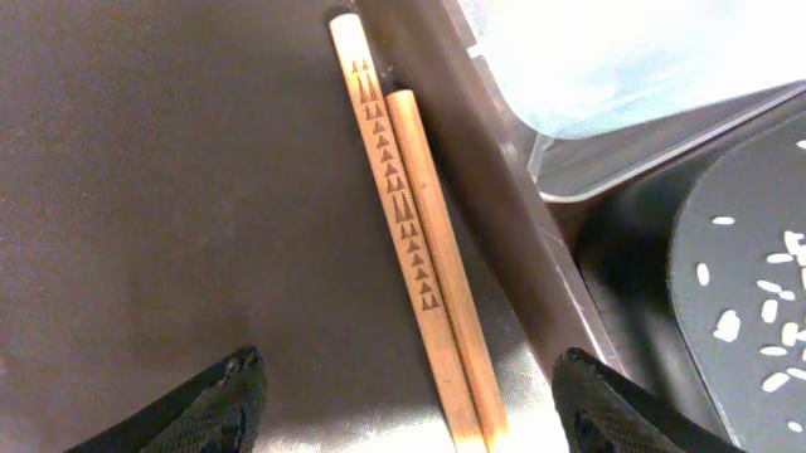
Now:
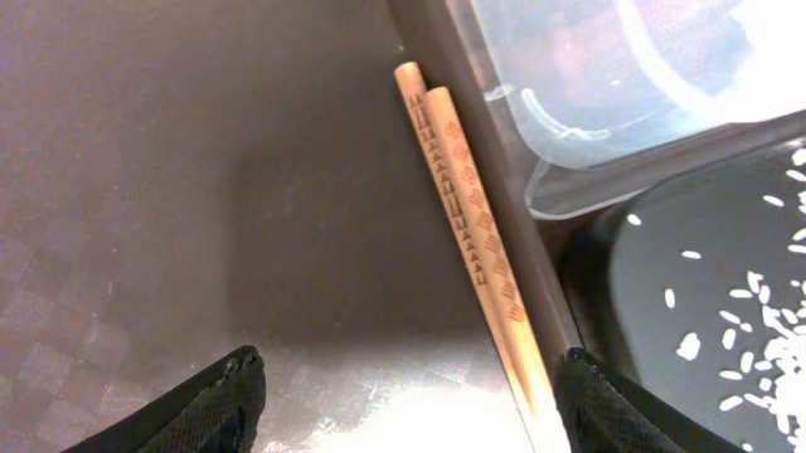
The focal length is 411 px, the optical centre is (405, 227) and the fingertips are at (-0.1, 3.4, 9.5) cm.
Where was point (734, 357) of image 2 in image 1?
[776, 331]
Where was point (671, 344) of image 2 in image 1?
[708, 326]
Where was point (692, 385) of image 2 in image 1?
[732, 368]
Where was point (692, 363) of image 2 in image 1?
[731, 344]
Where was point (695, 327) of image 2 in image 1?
[732, 303]
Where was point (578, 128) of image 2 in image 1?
[579, 89]
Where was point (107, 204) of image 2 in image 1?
out of view
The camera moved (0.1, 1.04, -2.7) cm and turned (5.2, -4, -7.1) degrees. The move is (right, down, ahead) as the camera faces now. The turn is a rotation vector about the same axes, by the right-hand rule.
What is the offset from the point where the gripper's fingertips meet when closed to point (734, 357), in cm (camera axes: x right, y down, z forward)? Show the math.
Match in image 1: (776, 331)
Lens distortion: small
With the camera's turn undone = (776, 331) rotated by (-5.2, 4, 7.1) degrees = (826, 433)
Shift in x = 826 - 734 = 92 px
Pixels from centre = 826 - 405 = 421 px
Depth = (focal length * move right - pixels from centre * move ahead) / shift = (411 * 0.1 - 421 * (-2.7)) / 92 = (41.1 - (-1136.7)) / 92 = 1177.8 / 92 = 12.8 cm
Right of the camera ~ 10.4 cm
Down from the camera ~ 4.1 cm
From the fingertips = (right, down, depth) - fingertips = (10.4, 4.1, 12.8) - (-0.1, 3.4, 9.5) = (10.5, 0.7, 3.3) cm
Between the fingers? no
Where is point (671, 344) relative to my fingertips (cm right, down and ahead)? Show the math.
Match in image 1: (708, 326)
Lens distortion: small
With the camera's turn undone = (708, 326) rotated by (-5.2, 4, 7.1) degrees = (747, 416)
Shift in x = 747 - 671 = 76 px
Pixels from centre = 747 - 405 = 342 px
Depth = (focal length * move right - pixels from centre * move ahead) / shift = (411 * 0.1 - 342 * (-2.7)) / 76 = (41.1 - (-923.4)) / 76 = 964.5 / 76 = 12.7 cm
Right of the camera = (x - centre x) * depth / focal length = (671 - 405) * 12.7 / 411 = 8.2 cm
Down from the camera = (y - centre y) * depth / focal length = (344 - 227) * 12.7 / 411 = 3.6 cm
From the fingertips = (right, down, depth) - fingertips = (8.2, 3.6, 12.7) - (-0.1, 3.4, 9.5) = (8.3, 0.2, 3.2) cm
Between the fingers? no
